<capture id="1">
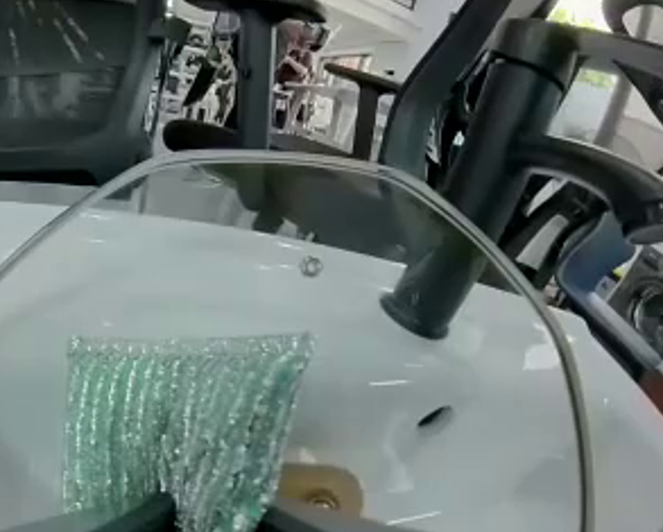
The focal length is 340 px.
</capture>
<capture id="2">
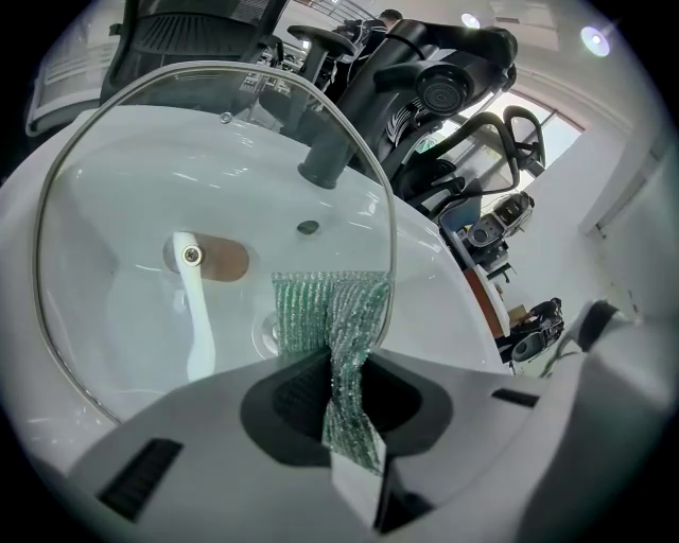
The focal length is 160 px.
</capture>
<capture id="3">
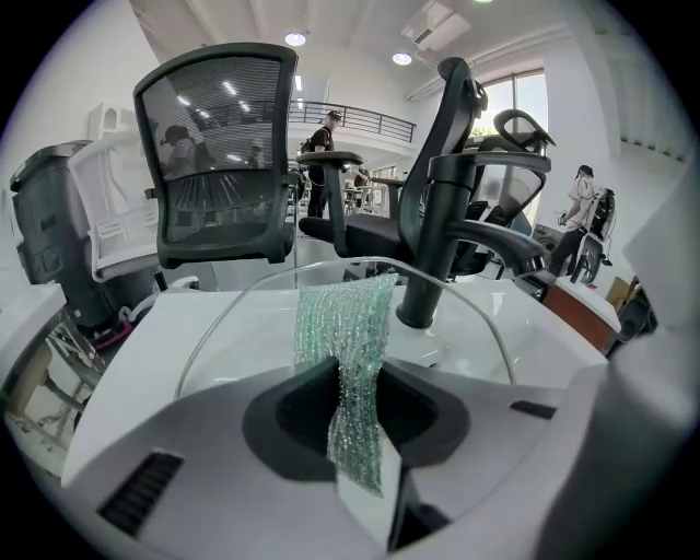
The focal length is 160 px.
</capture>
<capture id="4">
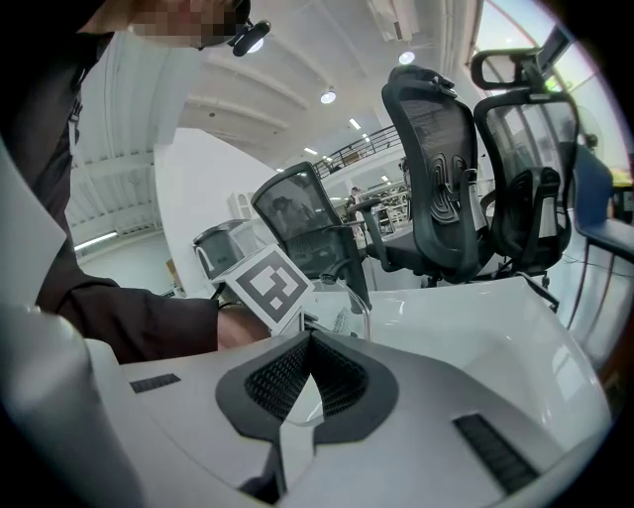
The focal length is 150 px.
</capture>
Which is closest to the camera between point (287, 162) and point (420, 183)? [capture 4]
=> point (420, 183)
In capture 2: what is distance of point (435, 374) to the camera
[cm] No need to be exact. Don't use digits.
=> six centimetres
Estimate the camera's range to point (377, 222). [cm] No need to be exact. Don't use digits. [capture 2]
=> nineteen centimetres
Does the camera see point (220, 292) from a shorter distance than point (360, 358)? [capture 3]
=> no
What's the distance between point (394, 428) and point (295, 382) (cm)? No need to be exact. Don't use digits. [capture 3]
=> six centimetres
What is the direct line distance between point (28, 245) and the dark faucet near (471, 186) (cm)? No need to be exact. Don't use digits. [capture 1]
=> twenty-one centimetres
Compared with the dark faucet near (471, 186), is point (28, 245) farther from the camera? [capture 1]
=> no
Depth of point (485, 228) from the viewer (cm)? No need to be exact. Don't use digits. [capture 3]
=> nine centimetres
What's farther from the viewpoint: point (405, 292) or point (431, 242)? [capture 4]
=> point (431, 242)
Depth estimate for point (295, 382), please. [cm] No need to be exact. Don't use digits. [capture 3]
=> seven centimetres
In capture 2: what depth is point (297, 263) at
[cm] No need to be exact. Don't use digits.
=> seventeen centimetres
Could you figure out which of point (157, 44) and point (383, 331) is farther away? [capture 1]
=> point (157, 44)
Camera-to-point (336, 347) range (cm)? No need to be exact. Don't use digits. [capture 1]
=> seventeen centimetres
